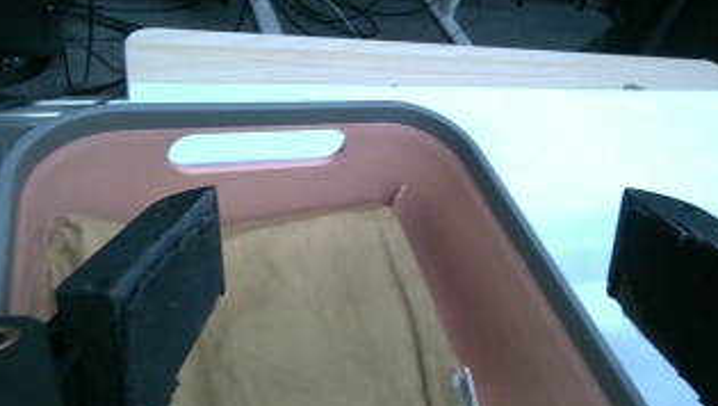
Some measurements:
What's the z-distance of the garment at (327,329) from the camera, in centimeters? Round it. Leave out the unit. 24
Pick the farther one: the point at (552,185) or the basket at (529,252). point at (552,185)
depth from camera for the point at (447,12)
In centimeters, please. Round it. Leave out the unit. 190
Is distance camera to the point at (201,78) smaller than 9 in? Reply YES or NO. NO.
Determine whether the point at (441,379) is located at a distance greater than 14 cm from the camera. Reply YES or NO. YES.
